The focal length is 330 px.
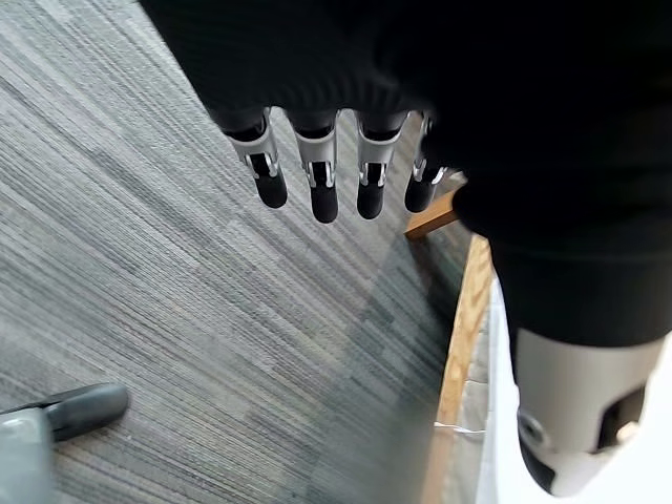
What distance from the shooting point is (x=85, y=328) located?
47.1cm

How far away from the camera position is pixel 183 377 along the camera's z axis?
0.534m

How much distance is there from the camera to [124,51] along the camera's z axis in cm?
57.2

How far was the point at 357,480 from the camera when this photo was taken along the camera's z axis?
0.695 meters

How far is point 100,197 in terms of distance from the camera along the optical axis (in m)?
0.512

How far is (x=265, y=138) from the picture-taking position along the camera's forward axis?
12.8cm

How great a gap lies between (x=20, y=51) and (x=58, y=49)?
0.051m

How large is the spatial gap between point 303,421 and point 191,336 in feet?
0.898

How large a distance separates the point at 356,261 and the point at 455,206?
30.62 inches

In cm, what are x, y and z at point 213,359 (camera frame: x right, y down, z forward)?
(-22.4, 15.4, 57.0)

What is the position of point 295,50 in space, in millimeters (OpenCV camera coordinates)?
(-9, -41, 61)

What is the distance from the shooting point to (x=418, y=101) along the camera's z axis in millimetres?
60

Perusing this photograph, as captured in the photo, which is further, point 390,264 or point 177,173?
point 390,264

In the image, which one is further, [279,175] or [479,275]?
[479,275]

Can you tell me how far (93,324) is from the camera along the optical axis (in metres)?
0.478

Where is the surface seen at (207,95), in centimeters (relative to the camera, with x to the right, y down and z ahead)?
(-3.2, -4.2, 7.8)

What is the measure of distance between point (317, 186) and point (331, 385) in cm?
61.3

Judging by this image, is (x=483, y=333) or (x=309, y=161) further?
(x=483, y=333)

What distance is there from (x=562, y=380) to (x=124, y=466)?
23.24 inches

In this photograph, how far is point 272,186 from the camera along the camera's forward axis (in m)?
0.157

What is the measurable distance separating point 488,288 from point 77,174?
739 millimetres

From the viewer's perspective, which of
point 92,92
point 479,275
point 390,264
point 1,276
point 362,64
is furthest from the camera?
point 390,264

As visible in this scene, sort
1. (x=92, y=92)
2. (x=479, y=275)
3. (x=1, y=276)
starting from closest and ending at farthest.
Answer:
(x=1, y=276)
(x=92, y=92)
(x=479, y=275)
